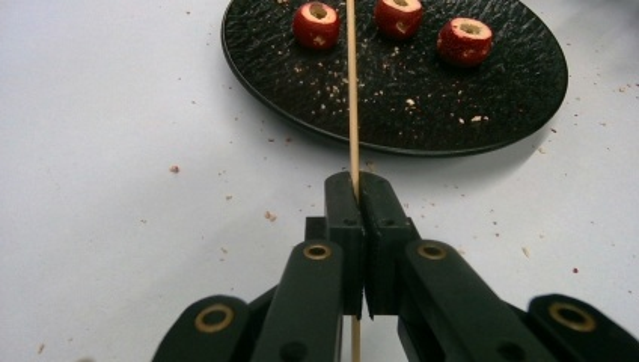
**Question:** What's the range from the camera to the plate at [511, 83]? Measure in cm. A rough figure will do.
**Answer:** Roughly 19cm

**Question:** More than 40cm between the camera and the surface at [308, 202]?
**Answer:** No

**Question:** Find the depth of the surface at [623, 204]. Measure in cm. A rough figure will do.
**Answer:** Roughly 16cm

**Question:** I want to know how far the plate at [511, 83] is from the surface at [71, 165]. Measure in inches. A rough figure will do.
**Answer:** Roughly 10in

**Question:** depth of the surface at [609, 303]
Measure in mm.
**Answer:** Roughly 135mm

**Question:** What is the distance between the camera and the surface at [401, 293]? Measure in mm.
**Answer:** Roughly 75mm

